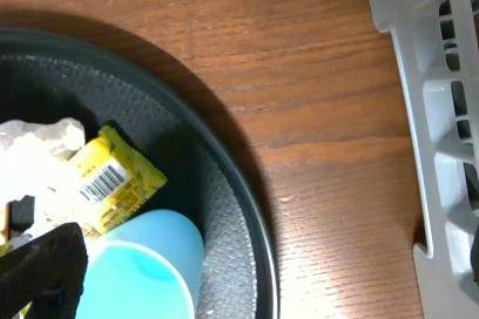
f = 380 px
- Need the vertical delta between the gripper's pointing axis and the blue cup at [142, 282] in gripper coordinates.
- 138 mm down
- If we only count the gripper's forward direction, how far is the blue cup at [142, 282] from the fingertips?
- Around 113 mm
- Relative to my fingertips, how far to the side is the blue cup at [142, 282]?
- 92 mm left
